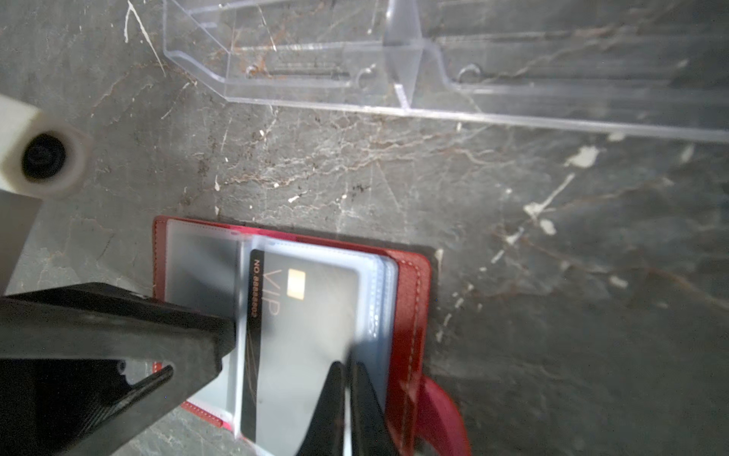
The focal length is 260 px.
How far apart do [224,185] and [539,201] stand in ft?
0.457

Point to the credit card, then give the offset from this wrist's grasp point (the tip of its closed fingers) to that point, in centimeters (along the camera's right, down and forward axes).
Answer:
[311,315], offset (-1.4, -1.7, 0.9)

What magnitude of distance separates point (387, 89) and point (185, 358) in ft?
0.401

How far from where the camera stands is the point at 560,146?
7.5 centimetres

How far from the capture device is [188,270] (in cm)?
14.3

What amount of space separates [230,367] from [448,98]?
0.478 feet

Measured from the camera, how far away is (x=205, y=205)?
0.146m

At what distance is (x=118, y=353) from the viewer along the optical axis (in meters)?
0.091

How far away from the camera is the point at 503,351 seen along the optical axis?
0.273ft

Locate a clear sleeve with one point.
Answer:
[365, 300]

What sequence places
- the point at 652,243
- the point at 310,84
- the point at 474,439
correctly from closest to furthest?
the point at 652,243 → the point at 474,439 → the point at 310,84

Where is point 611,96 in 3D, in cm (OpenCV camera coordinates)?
(7.1, -3.3, 7.0)

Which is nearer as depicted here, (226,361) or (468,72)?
(468,72)

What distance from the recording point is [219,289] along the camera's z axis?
13.0cm

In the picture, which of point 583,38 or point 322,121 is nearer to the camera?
point 583,38

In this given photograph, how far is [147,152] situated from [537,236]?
218 millimetres

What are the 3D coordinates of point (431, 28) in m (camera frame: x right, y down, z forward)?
(0.029, -0.065, 0.089)

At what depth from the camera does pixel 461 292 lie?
8.8 centimetres

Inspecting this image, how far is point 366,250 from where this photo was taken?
0.100m

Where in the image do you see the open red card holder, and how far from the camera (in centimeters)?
(410, 300), 9.1 centimeters
